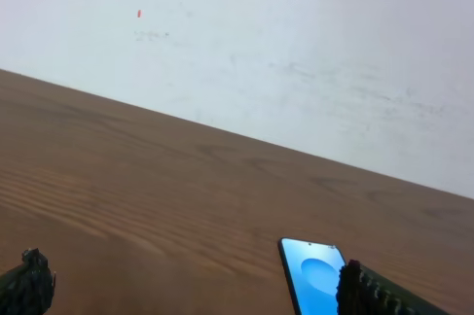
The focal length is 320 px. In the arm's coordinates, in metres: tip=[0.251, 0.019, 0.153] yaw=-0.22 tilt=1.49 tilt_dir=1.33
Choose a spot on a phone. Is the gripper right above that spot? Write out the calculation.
Phone: pixel (312, 260)
Where the gripper would land: below the picture
Gap right in the picture ≈ 0.170 m
Gap up in the picture ≈ 0.184 m
Picture right, in the arm's axes = (cos(yaw), sin(yaw)) = (cos(-0.22), sin(-0.22)) = (0.976, -0.218)
Picture up, in the arm's axes = (-sin(yaw), cos(yaw)) = (0.218, 0.976)
Move = gap right · picture right + gap up · picture up = 0.170 · (0.976, -0.218) + 0.184 · (0.218, 0.976) = (0.206, 0.143) m
Target = tip + move = (0.251, 0.019) + (0.206, 0.143) = (0.457, 0.162) m
Length of the move = √(0.206² + 0.143²) = 0.251 m
Lined up (within 0.02 m)? 0.251 ≥ 0.02, so no
